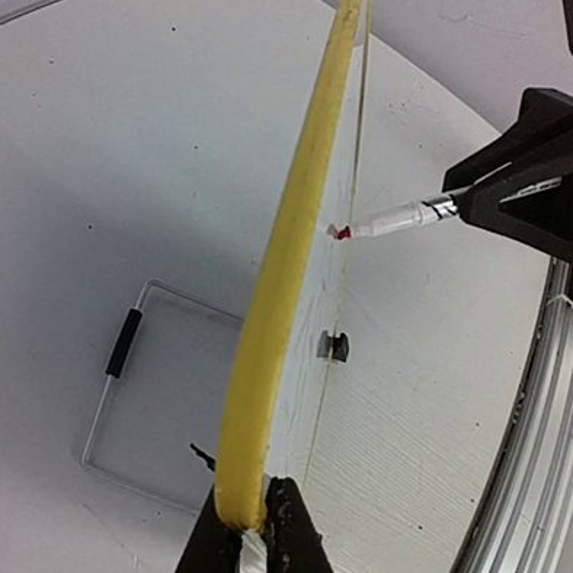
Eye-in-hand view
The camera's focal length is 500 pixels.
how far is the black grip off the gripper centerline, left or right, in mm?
left by 101mm
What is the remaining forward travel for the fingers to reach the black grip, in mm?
214mm
